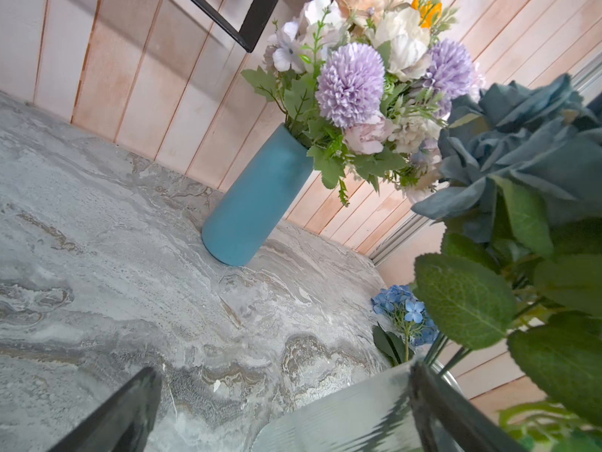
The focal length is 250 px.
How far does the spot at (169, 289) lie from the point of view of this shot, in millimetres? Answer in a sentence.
From the lens, the spot at (169, 289) is about 314 millimetres away.

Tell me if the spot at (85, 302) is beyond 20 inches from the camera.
no

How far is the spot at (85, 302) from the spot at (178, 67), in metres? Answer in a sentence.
As the crow flies, the spot at (85, 302) to the spot at (178, 67) is 0.374 metres.

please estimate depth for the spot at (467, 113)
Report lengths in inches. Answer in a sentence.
The z-distance from the camera to the spot at (467, 113) is 7.6 inches.

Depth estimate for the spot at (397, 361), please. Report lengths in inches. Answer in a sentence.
From the lens, the spot at (397, 361) is about 21.6 inches away.

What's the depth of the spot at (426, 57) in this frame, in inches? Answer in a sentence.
The estimated depth of the spot at (426, 57) from the camera is 9.6 inches.

